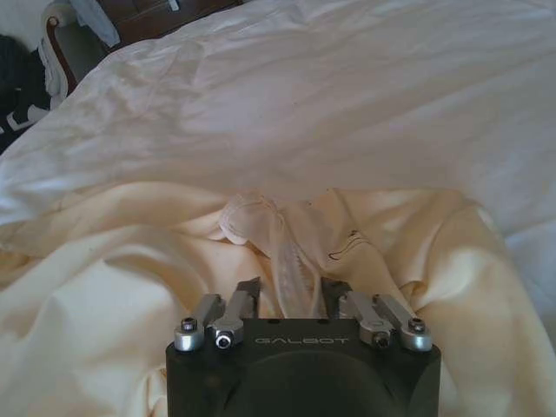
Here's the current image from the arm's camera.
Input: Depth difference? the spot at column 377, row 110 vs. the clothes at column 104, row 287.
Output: 14.0 centimeters
